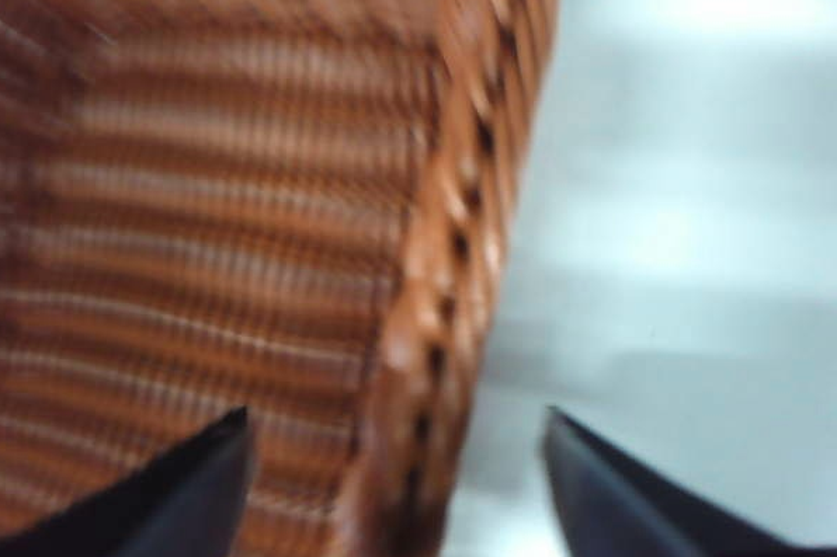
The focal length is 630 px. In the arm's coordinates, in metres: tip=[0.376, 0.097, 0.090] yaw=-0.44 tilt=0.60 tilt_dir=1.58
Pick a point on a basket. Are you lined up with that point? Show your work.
Basket: pixel (430, 288)
Spot straight below the gripper: (403, 453)
Error right in the picture ≈ 0.005 m
Error up in the picture ≈ 0.032 m
Picture right, in the arm's axes = (cos(yaw), sin(yaw)) = (cos(-0.44), sin(-0.44)) = (0.905, -0.426)
Picture up, in the arm's axes = (-sin(yaw), cos(yaw)) = (0.426, 0.905)
Move = error right × picture right + error up × picture up = 0.005 × (0.905, -0.426) + 0.032 × (0.426, 0.905) = (0.018, 0.027) m
New position = tip + move = (0.376, 0.097) + (0.018, 0.027) = (0.394, 0.124) m
Length of the move = √(0.018² + 0.027²) = 0.032 m
Lined up (within 0.02 m)? 0.032 ≥ 0.02, so no
